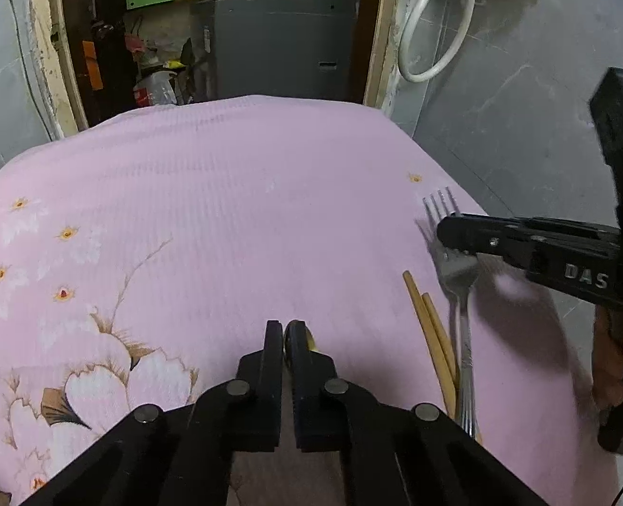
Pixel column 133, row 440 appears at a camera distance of 50mm.
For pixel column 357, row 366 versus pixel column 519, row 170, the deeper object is pixel column 519, row 170.
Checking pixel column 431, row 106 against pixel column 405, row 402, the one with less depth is pixel column 405, row 402.
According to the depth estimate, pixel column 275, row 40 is 732mm from the camera.
